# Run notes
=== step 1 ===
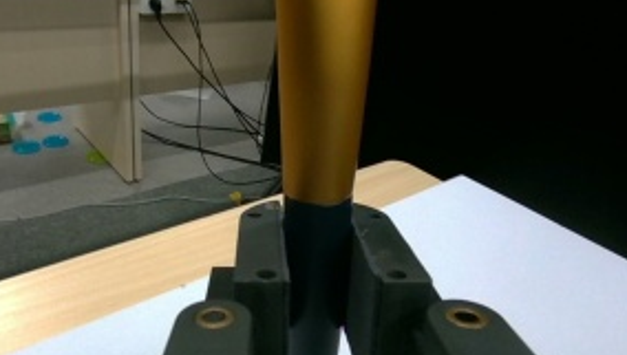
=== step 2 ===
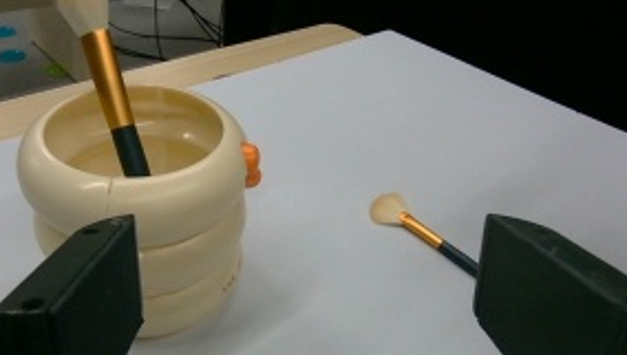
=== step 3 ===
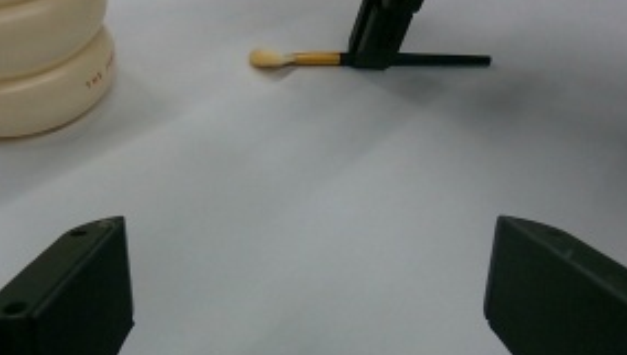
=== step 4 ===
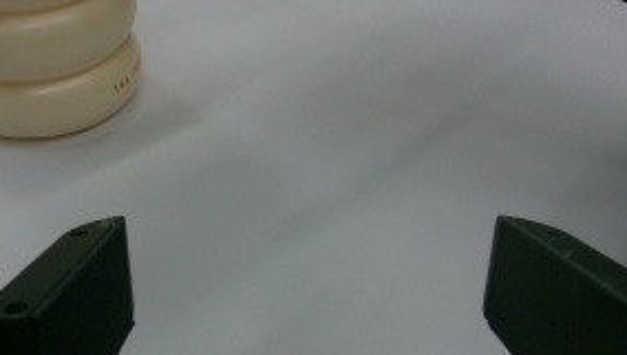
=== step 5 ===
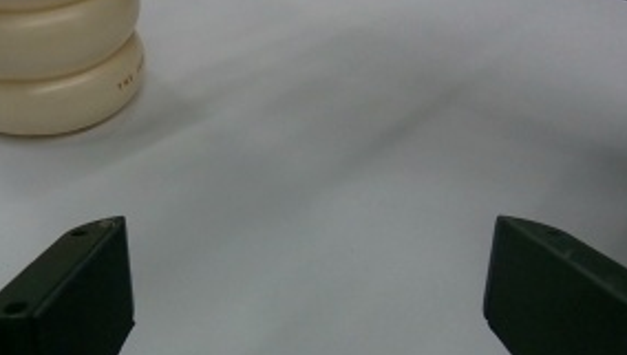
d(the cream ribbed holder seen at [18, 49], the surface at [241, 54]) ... 149 millimeters
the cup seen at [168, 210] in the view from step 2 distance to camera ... 182 millimeters
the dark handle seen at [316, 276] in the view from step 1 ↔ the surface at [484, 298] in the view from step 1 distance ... 361 millimeters
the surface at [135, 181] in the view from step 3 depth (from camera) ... 215 millimeters
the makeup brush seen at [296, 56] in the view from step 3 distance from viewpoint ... 304 millimeters
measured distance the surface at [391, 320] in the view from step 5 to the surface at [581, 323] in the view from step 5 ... 120 millimeters
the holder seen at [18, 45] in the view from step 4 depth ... 188 millimeters
